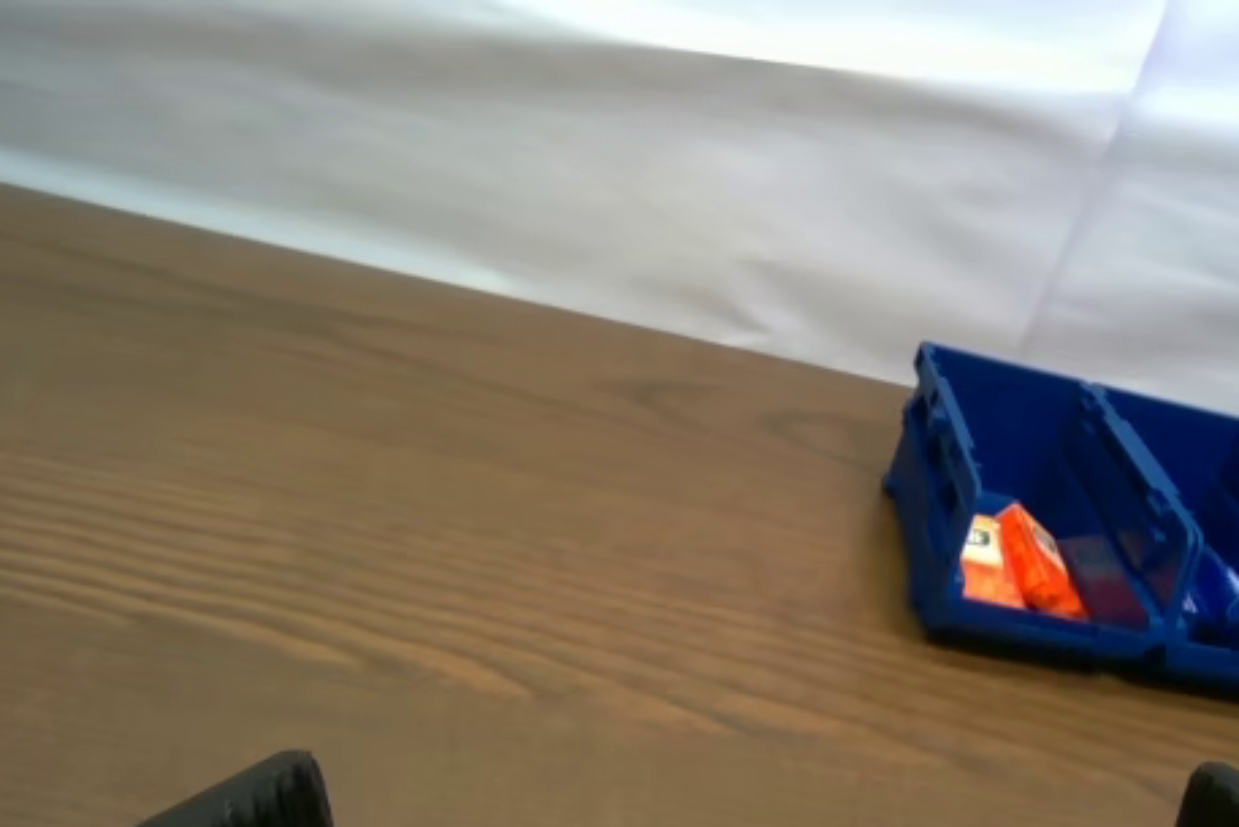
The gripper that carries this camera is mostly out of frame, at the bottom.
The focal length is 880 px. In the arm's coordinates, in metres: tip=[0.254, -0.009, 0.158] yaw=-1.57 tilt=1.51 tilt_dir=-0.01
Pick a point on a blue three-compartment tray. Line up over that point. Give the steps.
Blue three-compartment tray: at (1161, 483)
Where the gripper would land: below the picture
Gap right in the picture ≈ 0.195 m
Gap up in the picture ≈ 0.286 m
Picture right, in the arm's axes = (cos(yaw), sin(yaw)) = (cos(-1.57), sin(-1.57)) = (0.001, -1.000)
Picture up, in the arm's axes = (-sin(yaw), cos(yaw)) = (1.000, 0.001)
Move = gap right × picture right + gap up × picture up = 0.195 × (0.001, -1.000) + 0.286 × (1.000, 0.001) = (0.286, -0.195) m
Target = tip + move = (0.254, -0.009) + (0.286, -0.195) = (0.540, -0.204) m
Length of the move = √(0.286² + (-0.195)²) = 0.346 m
Lined up already (within 0.02 m)? 0.346 ≥ 0.02, so no
